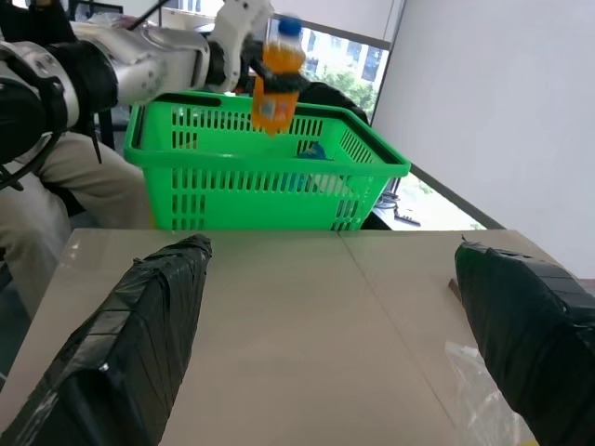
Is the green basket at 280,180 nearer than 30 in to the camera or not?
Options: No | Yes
Yes
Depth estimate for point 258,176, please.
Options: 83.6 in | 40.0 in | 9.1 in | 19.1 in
19.1 in
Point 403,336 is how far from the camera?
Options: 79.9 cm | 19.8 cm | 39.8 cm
39.8 cm
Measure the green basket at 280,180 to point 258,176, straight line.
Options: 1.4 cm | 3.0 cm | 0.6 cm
3.0 cm
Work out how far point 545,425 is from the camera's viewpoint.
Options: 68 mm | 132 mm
68 mm
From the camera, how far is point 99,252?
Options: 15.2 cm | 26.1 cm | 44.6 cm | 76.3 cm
44.6 cm
